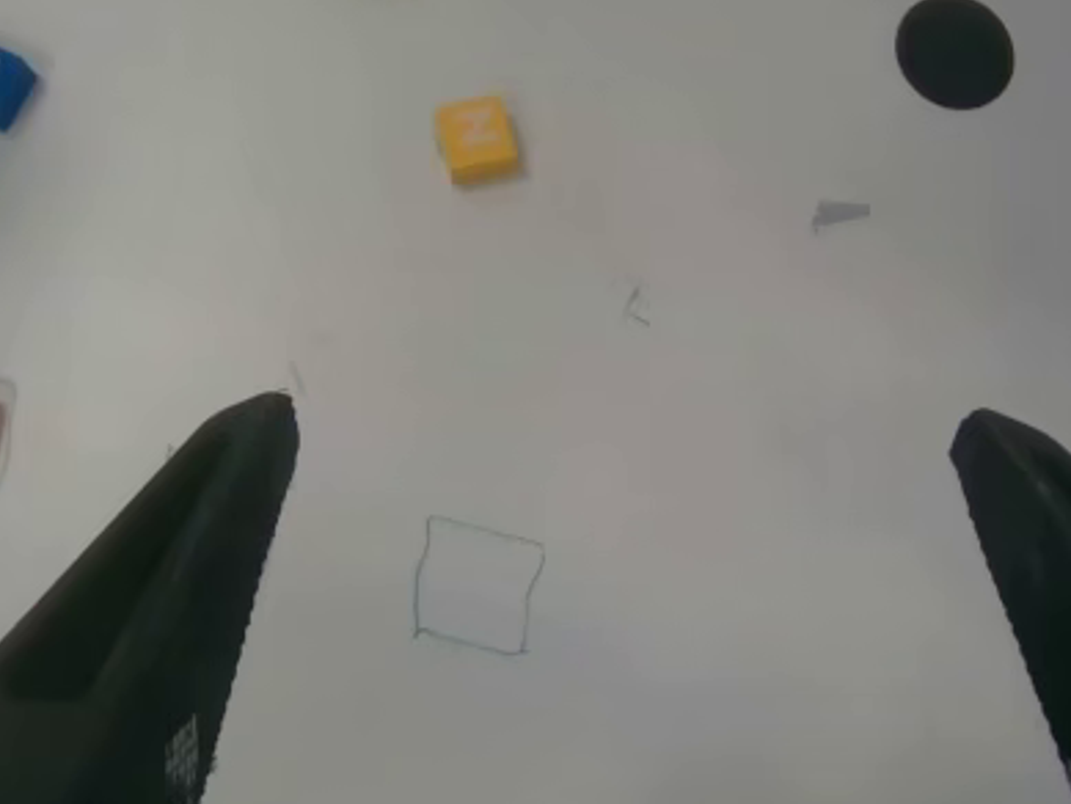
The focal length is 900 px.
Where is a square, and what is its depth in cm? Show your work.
Pixel: (480, 568)
Endpoints: (464, 644), (489, 528)
Size in the image = √((489 − 464)² + (644 − 528)²) = 119 px
Real size ≈ 4.9 cm
Distance from the camera = focal length × real size ÷ size in the image = 900 × 4.9 ÷ 119 = 37.1 cm
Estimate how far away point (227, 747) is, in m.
0.355
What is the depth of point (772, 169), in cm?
40.6
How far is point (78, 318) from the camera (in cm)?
36.9
